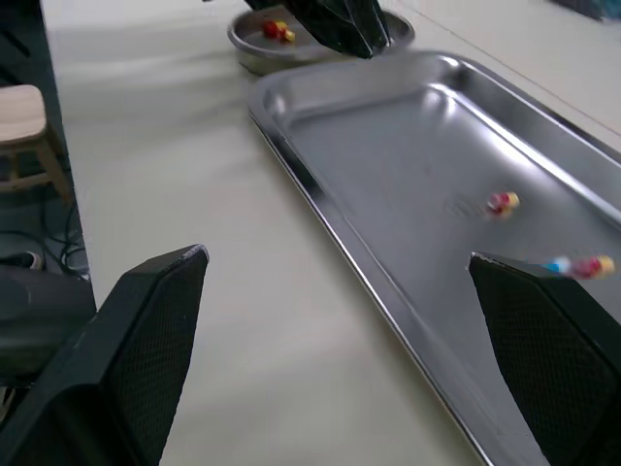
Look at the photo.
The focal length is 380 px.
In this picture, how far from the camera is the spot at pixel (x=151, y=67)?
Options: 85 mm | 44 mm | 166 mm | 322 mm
322 mm
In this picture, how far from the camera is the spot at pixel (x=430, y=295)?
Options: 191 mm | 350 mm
191 mm
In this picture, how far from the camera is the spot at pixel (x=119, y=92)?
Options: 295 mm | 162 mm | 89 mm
295 mm
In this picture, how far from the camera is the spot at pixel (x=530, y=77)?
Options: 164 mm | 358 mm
358 mm
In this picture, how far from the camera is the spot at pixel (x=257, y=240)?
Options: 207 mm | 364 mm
207 mm
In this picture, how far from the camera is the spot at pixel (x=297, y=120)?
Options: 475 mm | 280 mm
280 mm
